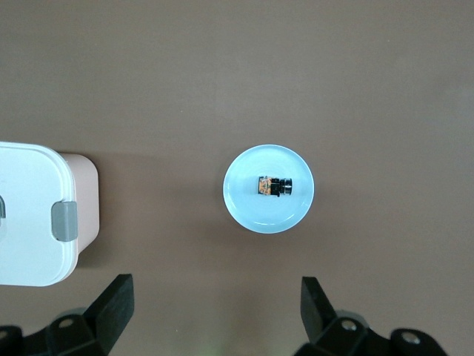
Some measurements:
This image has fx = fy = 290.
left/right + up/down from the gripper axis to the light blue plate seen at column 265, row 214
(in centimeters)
right: 7.1 and down: 6.6
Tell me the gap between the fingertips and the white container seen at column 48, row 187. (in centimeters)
41.2
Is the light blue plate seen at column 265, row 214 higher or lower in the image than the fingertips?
higher
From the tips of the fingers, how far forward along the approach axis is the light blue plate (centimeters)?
43.7
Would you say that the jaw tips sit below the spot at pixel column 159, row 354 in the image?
no
